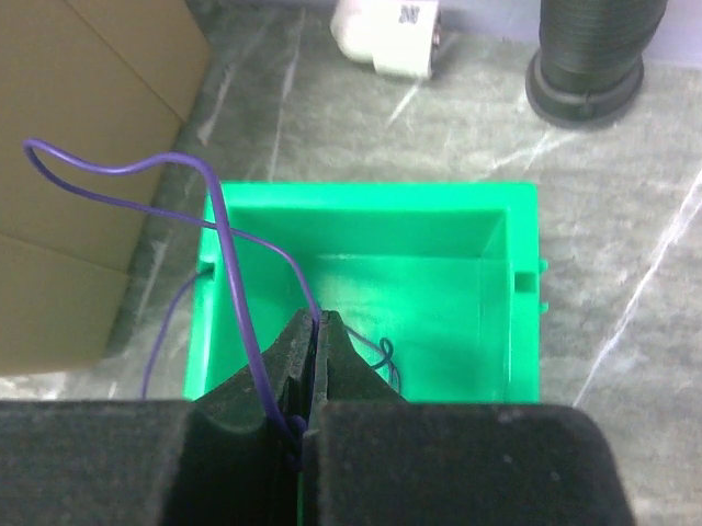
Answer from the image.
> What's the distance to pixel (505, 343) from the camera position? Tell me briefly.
Close to 16.2 centimetres.
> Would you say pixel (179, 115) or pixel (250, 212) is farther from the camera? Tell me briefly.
Pixel (179, 115) is the farther one.
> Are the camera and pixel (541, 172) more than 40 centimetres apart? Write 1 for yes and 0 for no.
0
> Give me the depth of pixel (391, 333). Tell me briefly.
Roughly 23.5 centimetres from the viewpoint.
